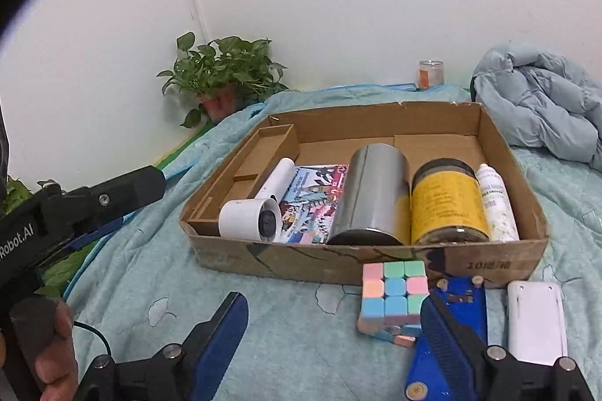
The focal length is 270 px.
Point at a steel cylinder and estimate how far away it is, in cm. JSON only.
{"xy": [371, 194], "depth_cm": 29.4}
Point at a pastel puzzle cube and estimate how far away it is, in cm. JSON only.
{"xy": [393, 300], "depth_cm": 23.1}
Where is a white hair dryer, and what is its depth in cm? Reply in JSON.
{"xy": [252, 221], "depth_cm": 30.1}
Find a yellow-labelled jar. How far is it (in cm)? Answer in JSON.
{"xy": [448, 203], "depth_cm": 25.7}
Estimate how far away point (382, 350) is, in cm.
25.2
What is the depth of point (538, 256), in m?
0.222
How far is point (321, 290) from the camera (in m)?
0.323
